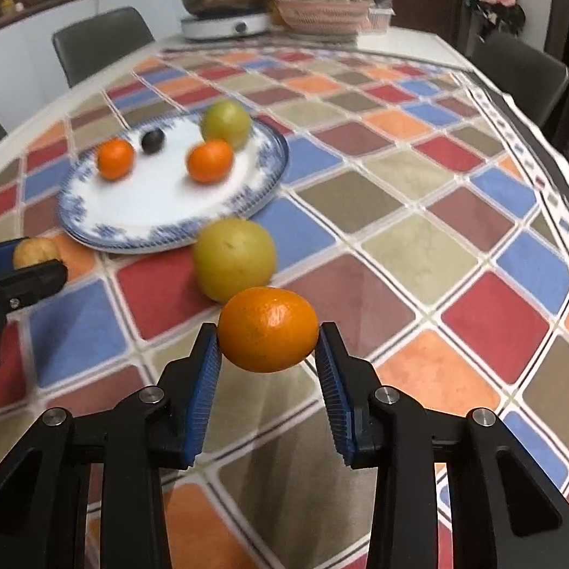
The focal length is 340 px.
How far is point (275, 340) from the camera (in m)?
0.109
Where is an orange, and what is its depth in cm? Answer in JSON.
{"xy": [267, 327], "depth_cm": 10.9}
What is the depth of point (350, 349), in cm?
17.4
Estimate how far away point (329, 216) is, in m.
0.249
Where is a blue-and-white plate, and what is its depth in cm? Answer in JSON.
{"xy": [155, 208], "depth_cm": 26.0}
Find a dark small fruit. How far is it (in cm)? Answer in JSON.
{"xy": [153, 141], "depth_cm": 31.3}
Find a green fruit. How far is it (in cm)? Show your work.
Position in the image: (234, 254)
Opposite edges: (194, 272), (272, 239)
Size in pixels = √((272 − 194)² + (272 − 239)²) = 85 px
Actual size ≈ 4.5 cm
Distance = focal length × actual size / size in pixels = 340 × 4.5 / 85 = 18.0 cm
